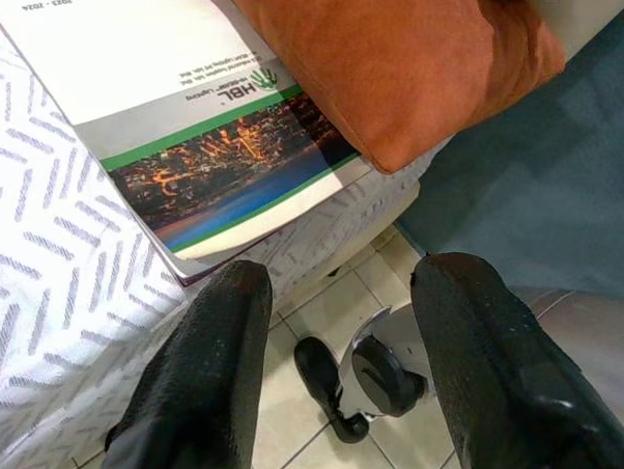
The distance separating the surface at (93, 341) and the surface at (217, 198) is roughly 0.119 meters.
The surface at (217, 198) sits 0.293 meters from the camera.
In the comparison between the surface at (393, 335) and the surface at (425, 20), the closer to the camera is the surface at (425, 20).
The photo places the surface at (166, 24) at a depth of 0.338 meters.
Relative to the camera, the surface at (286, 468) sits at a depth of 0.671 meters.
As the crow flies, the surface at (393, 335) to the surface at (166, 24) is 0.336 meters.
The surface at (146, 198) has a depth from the camera of 0.276 meters.
